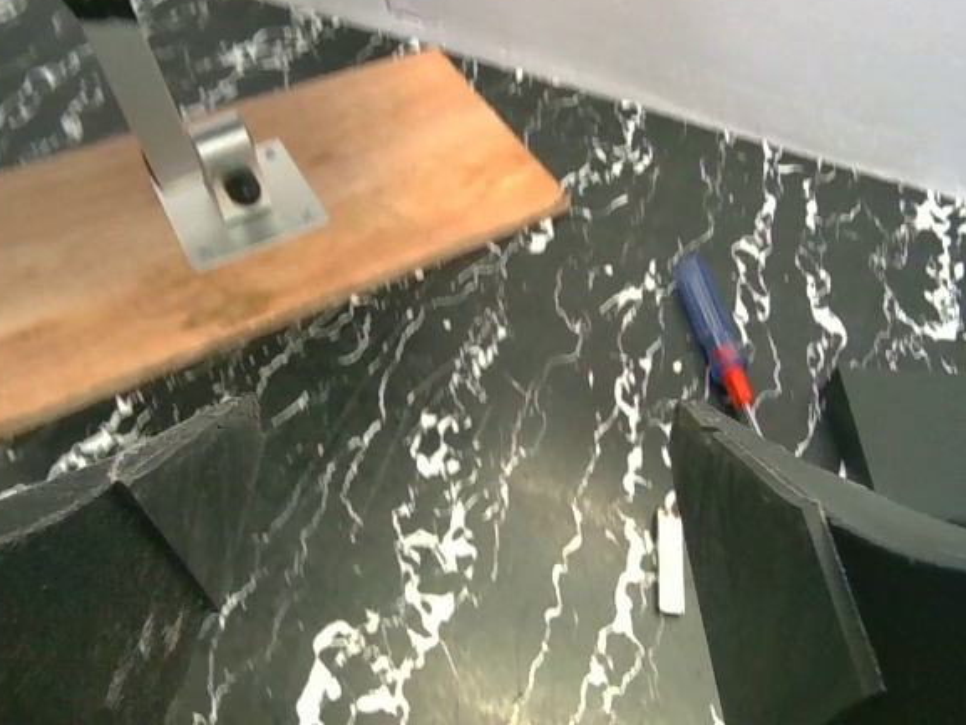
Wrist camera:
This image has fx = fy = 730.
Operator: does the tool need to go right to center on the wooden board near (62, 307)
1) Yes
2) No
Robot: 2)
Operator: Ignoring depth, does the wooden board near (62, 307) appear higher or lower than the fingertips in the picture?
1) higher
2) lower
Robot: 1)
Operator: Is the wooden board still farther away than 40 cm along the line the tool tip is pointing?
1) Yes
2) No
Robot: 2)
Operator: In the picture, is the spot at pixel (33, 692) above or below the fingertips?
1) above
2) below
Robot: 2)
